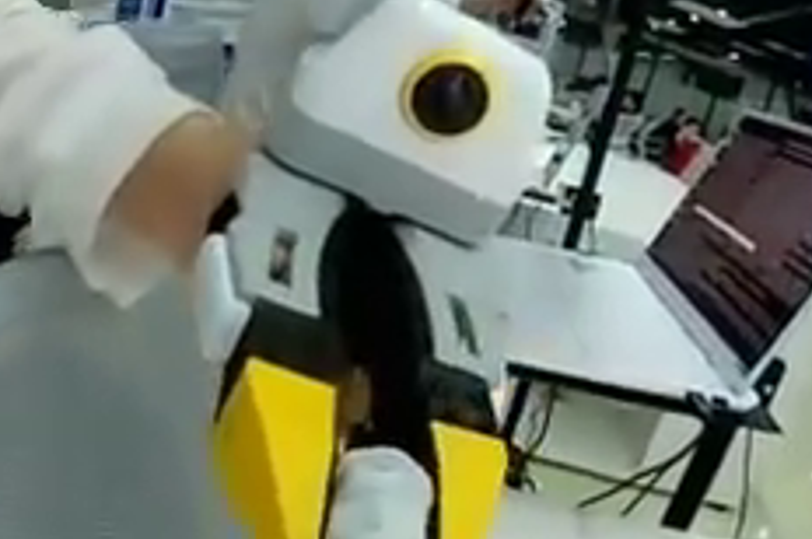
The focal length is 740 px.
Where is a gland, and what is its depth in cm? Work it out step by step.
Position in the image: (379, 512)
Endpoints: (337, 519), (424, 528)
Apparent span = sqrt((424 - 337)^2 + (528 - 519)^2) = 87 px
True span ≈ 1.7 cm
Distance from the camera = focal length * true span / apparent span = 740 * 1.7 / 87 = 14.5 cm
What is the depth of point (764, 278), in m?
0.635
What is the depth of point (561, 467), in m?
2.060
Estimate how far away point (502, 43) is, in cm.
19.7
